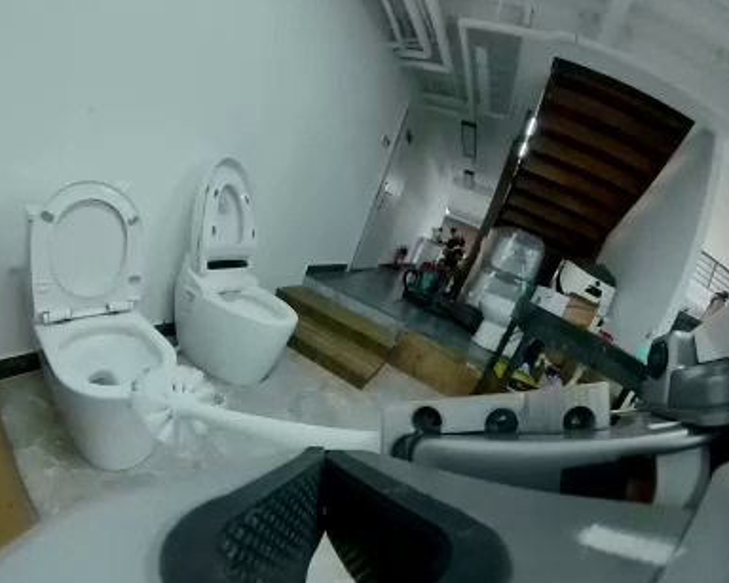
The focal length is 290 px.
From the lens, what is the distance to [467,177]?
16.908 feet

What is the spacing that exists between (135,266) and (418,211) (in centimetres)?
492.6

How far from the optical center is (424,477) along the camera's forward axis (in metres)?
0.08

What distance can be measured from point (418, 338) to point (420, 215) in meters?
3.72

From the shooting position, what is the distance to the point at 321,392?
4.889ft

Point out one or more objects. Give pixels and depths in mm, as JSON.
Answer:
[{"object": "toilet", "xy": [103, 376], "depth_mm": 703}, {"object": "brush", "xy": [179, 399], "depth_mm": 202}]

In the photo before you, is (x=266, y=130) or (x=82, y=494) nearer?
(x=82, y=494)

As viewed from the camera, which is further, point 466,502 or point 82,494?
point 82,494

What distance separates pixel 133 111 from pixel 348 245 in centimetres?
247.1

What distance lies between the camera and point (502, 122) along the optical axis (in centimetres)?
314.4

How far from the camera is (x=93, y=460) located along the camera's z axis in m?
0.55

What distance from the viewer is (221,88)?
3.568 feet

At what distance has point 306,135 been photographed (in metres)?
1.79

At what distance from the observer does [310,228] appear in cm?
232.5

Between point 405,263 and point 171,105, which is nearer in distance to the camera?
point 171,105

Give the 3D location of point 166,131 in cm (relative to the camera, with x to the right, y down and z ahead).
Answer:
(-79.5, -68.8, 94.7)

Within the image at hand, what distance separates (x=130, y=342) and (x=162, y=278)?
55.6 centimetres

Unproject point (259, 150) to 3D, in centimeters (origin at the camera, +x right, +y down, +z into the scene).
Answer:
(-57.6, -81.3, 148.6)
